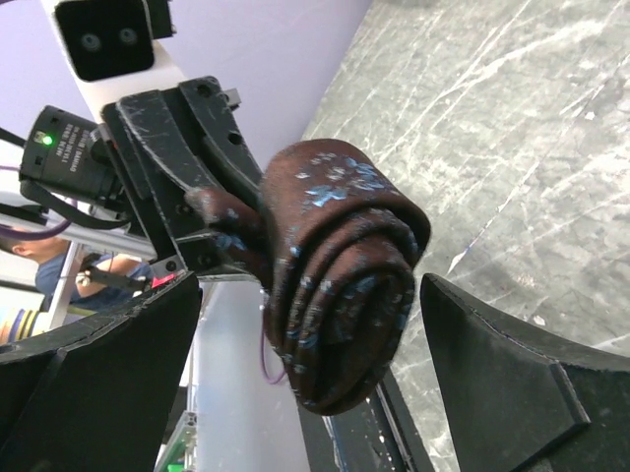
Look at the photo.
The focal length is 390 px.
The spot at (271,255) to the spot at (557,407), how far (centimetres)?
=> 8.8
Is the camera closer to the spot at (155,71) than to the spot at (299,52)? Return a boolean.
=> true
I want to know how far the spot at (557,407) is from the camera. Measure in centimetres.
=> 6.3
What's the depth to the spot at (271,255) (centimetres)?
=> 12.8
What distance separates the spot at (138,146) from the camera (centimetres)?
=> 19.5
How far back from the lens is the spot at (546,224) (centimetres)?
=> 26.3
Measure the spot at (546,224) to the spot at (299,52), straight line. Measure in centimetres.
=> 58.0
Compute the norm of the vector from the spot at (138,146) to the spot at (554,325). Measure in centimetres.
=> 26.3
